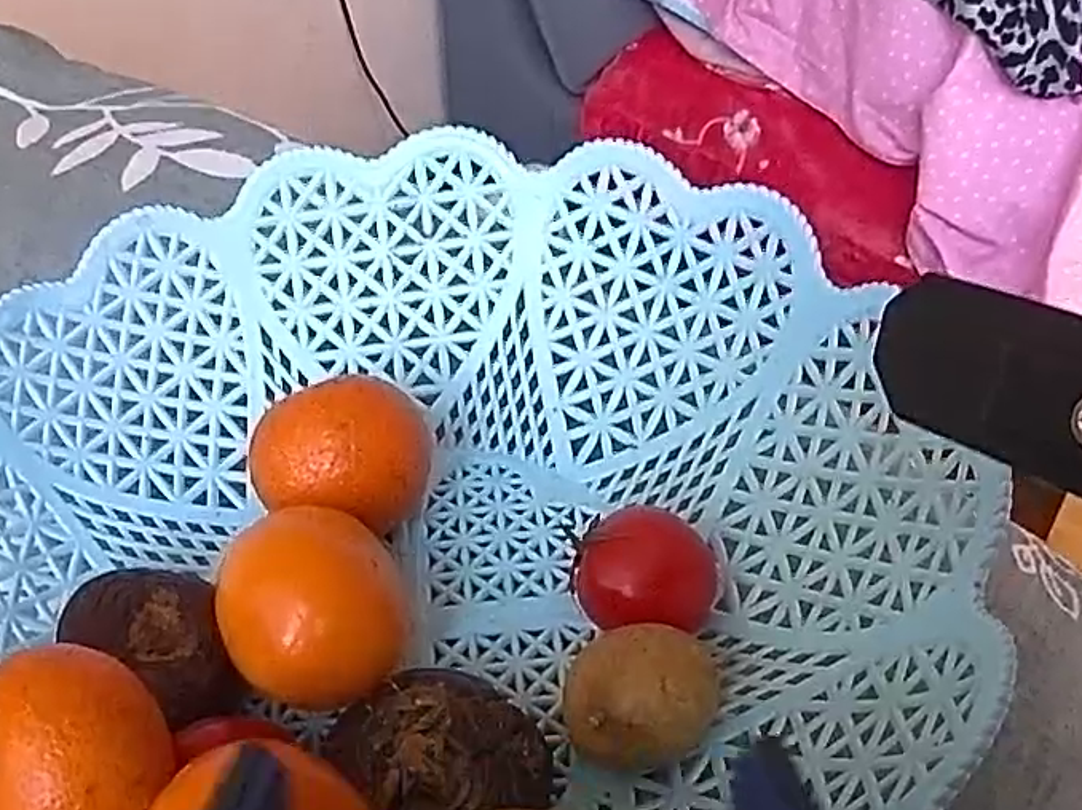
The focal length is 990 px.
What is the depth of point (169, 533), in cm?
21.8
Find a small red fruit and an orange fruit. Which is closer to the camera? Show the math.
Small red fruit: at (640, 568), depth ≈ 18.1 cm
Orange fruit: at (63, 762), depth ≈ 13.3 cm
Depths: 13.3 < 18.1
Answer: orange fruit
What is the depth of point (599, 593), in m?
0.18
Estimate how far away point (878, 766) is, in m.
0.14
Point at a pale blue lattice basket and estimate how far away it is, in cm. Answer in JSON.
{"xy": [604, 330], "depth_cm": 23.0}
